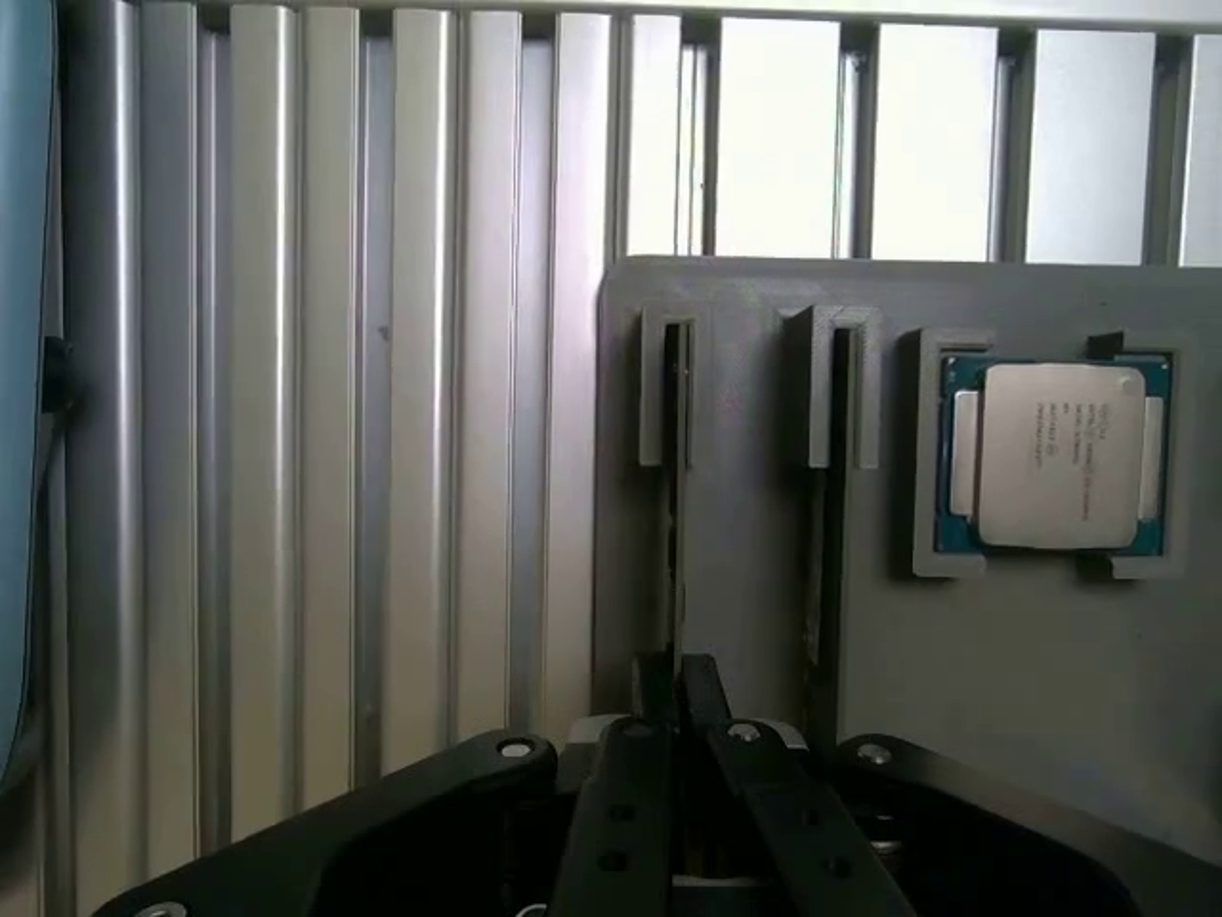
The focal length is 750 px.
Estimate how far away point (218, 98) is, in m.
0.189
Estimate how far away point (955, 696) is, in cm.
18.6
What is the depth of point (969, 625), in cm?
18.5
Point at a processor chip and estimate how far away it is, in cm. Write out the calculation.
Location: (1062, 425)
Edges: (1056, 549), (1065, 364)
Apparent size = √((1065 − 1056)² + (549 − 364)²) = 185 px
Physical size ≈ 4.2 cm
Distance from the camera = focal length × physical size ÷ apparent size = 750 × 4.2 ÷ 185 = 17.0 cm
